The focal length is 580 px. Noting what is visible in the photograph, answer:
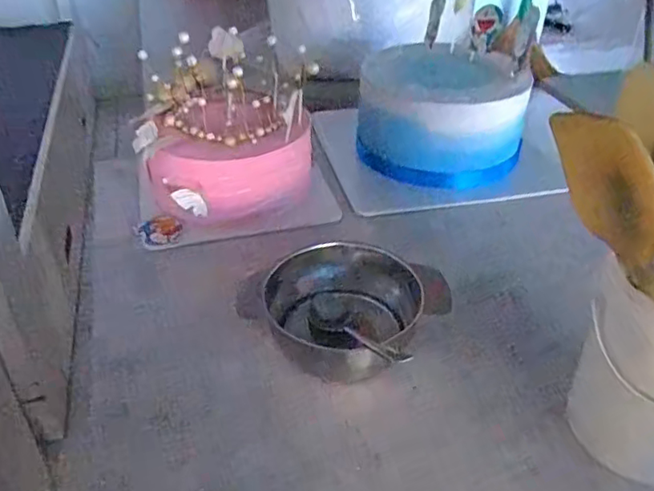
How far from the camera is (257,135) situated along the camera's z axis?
23.22 inches

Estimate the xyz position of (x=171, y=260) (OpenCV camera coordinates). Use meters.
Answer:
(-0.166, 0.016, 0.614)

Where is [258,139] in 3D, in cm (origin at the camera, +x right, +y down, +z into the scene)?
(-7.1, -10.9, 59.6)

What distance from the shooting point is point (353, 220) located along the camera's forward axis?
0.637 m

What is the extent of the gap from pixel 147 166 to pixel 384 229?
0.264 metres

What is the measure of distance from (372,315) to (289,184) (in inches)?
6.97

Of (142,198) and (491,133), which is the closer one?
(142,198)

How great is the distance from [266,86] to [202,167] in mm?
155

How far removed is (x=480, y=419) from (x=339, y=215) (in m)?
0.284

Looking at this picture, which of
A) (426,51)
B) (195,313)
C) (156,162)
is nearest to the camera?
(156,162)

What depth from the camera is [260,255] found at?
0.618 meters

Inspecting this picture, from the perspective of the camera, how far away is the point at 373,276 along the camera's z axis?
1.699 ft

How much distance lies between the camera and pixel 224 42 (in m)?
0.642

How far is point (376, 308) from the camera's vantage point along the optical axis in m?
0.515

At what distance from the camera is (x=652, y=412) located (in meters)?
0.374

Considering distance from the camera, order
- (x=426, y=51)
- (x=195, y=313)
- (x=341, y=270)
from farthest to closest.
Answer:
(x=426, y=51) → (x=195, y=313) → (x=341, y=270)

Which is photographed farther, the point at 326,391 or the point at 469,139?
the point at 469,139

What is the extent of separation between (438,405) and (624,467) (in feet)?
0.409

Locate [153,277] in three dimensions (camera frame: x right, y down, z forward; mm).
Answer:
(-189, 35, 632)

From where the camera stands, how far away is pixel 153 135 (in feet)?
1.945

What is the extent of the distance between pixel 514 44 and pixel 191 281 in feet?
1.508

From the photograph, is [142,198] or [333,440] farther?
[142,198]

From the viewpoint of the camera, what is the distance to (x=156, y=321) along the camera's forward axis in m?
0.663
